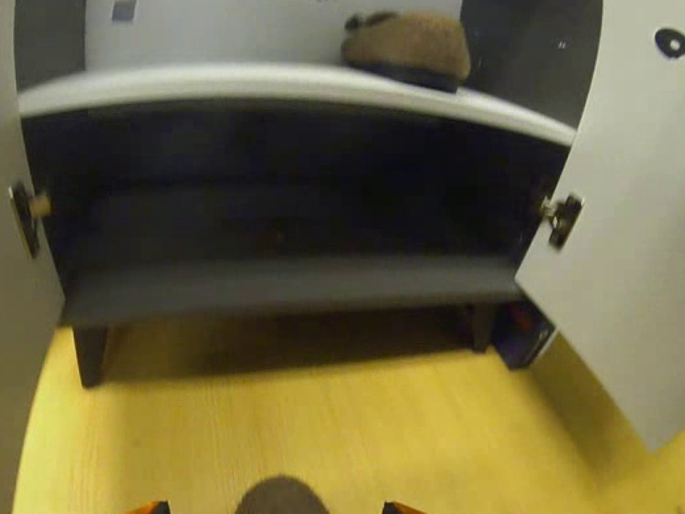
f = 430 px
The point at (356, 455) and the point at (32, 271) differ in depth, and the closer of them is the point at (32, 271).
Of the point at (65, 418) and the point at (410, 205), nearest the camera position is the point at (65, 418).
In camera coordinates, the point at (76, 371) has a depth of 34.5 cm.
